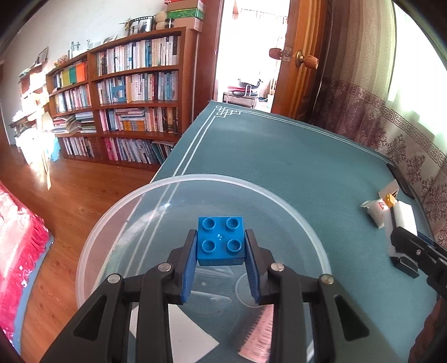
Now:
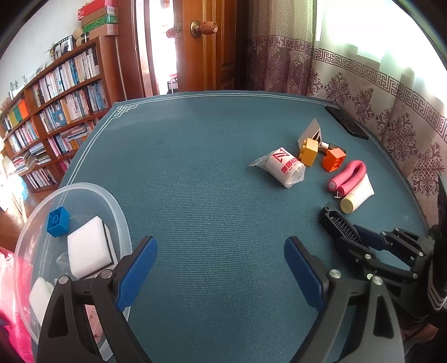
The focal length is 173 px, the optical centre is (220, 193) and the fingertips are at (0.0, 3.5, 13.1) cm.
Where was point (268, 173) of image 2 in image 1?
[368, 215]
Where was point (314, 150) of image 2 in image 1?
[393, 203]
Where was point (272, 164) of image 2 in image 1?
[376, 209]
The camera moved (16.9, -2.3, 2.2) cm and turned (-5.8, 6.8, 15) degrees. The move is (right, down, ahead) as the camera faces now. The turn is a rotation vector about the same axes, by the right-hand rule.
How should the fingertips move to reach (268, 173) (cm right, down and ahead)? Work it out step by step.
Same point in image 1: (368, 215)
Lens distortion: too large to triangulate
Depth by eye ≈ 23.1 cm
Right of the camera ≈ 6.6 cm
Down from the camera ≈ -2.6 cm
From the fingertips = (right, down, depth) − fingertips = (6.6, -2.6, 23.1) − (0.0, 3.5, 13.1) = (6.6, -6.1, 10.0) cm
Between the fingers? no
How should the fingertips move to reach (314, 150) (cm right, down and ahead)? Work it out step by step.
Same point in image 1: (393, 203)
Lens distortion: too large to triangulate
Depth by eye ≈ 22.2 cm
Right of the camera ≈ 13.8 cm
Down from the camera ≈ -6.3 cm
From the fingertips = (right, down, depth) − fingertips = (13.8, -6.3, 22.2) − (0.0, 3.5, 13.1) = (13.8, -9.8, 9.1) cm
Between the fingers? no
